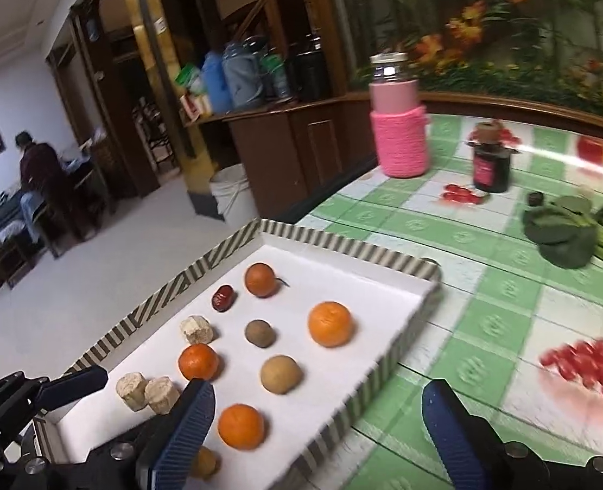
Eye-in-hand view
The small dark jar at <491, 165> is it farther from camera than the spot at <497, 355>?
yes

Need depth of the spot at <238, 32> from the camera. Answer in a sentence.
From the look of it, the spot at <238, 32> is 1719mm from the camera.

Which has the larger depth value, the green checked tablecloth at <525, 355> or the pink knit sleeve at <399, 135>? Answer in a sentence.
Checking the green checked tablecloth at <525, 355> against the pink knit sleeve at <399, 135>, the farther from the camera turns out to be the pink knit sleeve.

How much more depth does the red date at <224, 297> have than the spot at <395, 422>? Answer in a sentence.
The depth of the red date at <224, 297> minus the depth of the spot at <395, 422> comes out to 127mm.

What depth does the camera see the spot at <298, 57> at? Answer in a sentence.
The spot at <298, 57> is at a depth of 1321mm.

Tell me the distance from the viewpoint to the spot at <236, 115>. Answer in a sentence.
The camera sees the spot at <236, 115> at a depth of 1558mm.

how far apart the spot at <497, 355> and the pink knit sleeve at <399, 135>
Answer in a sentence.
Measured in 3D, the distance from the spot at <497, 355> to the pink knit sleeve at <399, 135> is 332mm.

